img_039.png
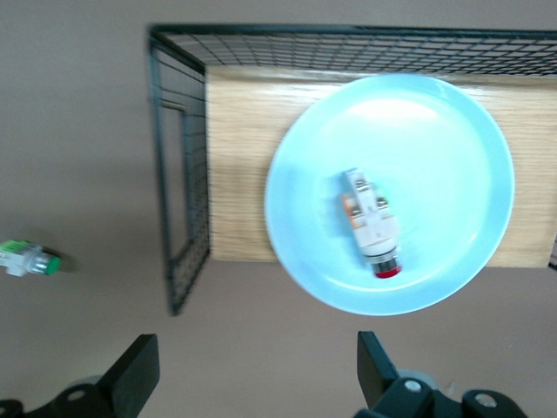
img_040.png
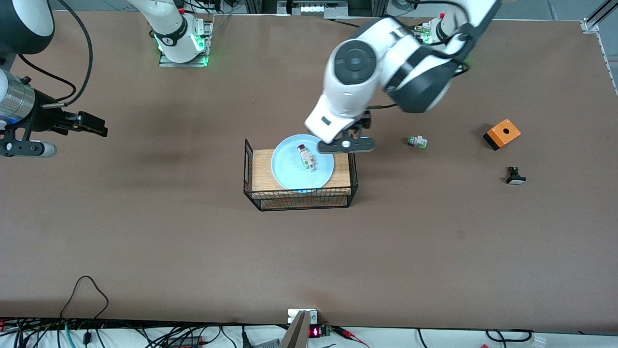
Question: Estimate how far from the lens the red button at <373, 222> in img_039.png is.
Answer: 0.233 meters.

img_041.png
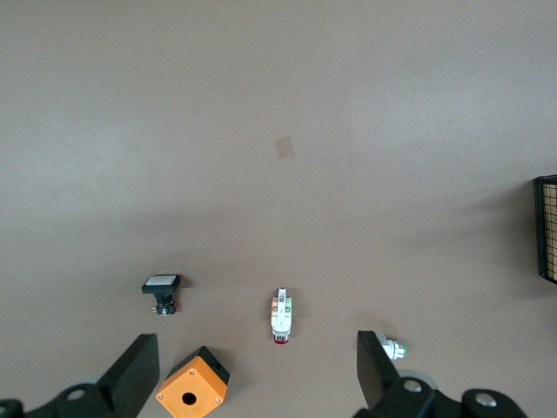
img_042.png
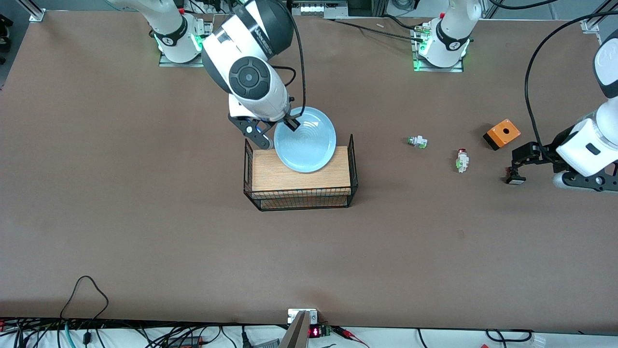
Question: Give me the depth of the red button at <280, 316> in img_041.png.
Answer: 0.503 meters.

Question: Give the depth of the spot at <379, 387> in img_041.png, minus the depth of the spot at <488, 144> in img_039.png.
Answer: -0.132 meters.

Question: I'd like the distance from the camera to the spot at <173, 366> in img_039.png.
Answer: 0.503 meters.

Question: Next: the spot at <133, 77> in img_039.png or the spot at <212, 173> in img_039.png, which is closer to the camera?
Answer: The spot at <212, 173> in img_039.png.

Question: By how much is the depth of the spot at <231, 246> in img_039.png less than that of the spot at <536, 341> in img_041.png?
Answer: 0.258 meters.

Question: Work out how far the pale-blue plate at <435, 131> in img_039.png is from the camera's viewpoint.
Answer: 0.251 meters.

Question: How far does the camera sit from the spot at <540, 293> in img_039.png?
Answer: 0.471 meters.

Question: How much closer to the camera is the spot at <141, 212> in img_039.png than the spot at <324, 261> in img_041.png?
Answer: 0.087 meters.

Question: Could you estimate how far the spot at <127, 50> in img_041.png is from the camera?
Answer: 0.482 meters.

